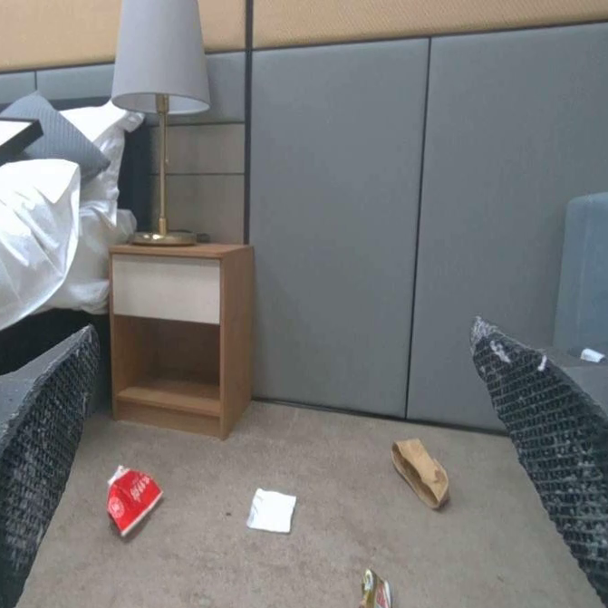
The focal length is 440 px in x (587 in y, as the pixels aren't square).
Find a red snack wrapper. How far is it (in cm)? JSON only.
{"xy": [133, 492], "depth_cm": 90.8}
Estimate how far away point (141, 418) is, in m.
1.260
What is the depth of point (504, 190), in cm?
108.7
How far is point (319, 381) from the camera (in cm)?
133.8
